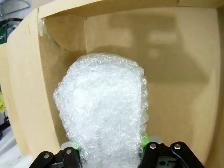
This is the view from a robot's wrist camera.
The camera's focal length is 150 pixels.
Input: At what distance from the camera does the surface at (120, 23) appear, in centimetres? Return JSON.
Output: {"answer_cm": 17.6}
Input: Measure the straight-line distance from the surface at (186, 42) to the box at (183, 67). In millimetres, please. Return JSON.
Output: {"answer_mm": 31}
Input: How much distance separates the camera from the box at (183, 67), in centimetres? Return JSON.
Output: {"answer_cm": 17.3}
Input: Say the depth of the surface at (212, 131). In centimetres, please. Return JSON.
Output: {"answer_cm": 17.8}
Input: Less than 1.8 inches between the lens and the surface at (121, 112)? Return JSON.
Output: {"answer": false}
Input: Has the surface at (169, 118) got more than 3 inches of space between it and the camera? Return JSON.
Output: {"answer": true}
